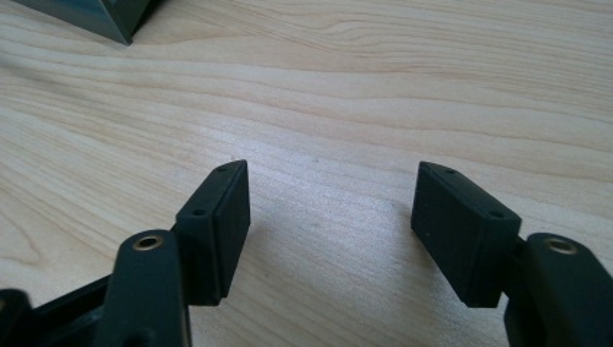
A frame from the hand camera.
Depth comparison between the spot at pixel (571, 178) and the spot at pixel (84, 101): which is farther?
the spot at pixel (84, 101)
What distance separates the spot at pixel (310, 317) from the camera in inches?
3.8 in
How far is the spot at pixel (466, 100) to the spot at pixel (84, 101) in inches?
6.9 in
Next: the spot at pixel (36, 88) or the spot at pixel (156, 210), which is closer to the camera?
the spot at pixel (156, 210)
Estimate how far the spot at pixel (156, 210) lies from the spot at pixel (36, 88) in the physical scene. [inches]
4.0 in
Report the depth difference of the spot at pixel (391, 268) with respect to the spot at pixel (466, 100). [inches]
-1.3 in
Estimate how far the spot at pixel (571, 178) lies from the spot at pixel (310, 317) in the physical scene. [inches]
4.2 in
